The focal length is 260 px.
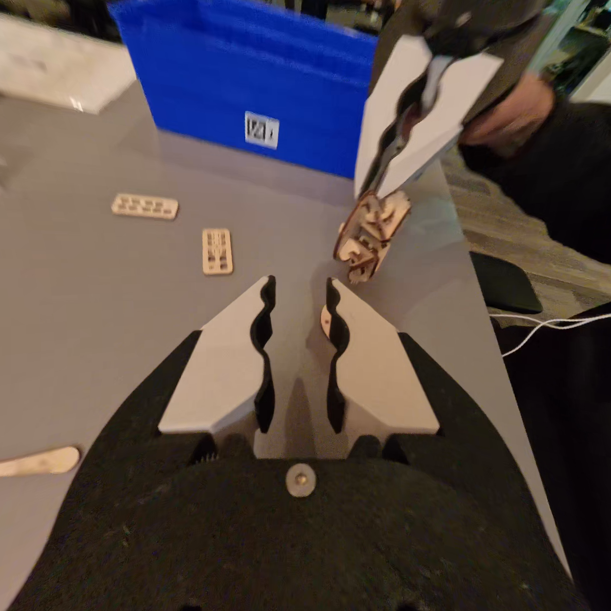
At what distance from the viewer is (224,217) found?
0.867 feet

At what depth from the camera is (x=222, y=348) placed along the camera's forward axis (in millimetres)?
86

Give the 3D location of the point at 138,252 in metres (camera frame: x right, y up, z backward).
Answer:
(-0.144, 0.046, -0.220)

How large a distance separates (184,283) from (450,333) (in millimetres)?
241

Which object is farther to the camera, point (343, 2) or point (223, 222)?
point (343, 2)

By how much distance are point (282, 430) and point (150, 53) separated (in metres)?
0.372

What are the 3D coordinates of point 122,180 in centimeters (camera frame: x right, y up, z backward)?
(-18.8, 12.9, -26.4)

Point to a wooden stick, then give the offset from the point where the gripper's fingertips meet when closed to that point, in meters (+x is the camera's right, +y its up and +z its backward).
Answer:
[39,461], offset (-0.139, -0.096, 0.018)

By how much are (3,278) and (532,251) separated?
224.5 centimetres

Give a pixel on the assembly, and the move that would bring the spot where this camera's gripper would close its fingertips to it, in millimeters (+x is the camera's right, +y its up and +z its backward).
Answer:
[370, 231], offset (40, 31, -6)

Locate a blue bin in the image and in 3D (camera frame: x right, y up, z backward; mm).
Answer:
[248, 66], at (-57, 237, -254)

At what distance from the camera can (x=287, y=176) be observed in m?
0.326

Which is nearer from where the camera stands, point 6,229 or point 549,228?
point 6,229

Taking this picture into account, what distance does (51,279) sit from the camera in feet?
0.630

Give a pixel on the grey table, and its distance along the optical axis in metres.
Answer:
(99, 314), 0.185 metres

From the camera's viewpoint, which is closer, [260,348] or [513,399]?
[260,348]

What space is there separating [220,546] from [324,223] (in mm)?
284

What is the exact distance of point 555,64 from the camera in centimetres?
383.0

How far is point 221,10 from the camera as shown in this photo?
36.5 cm

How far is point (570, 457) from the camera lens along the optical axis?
0.193 m

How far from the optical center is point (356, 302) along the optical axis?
0.367ft

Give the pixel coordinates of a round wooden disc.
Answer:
(325,319)
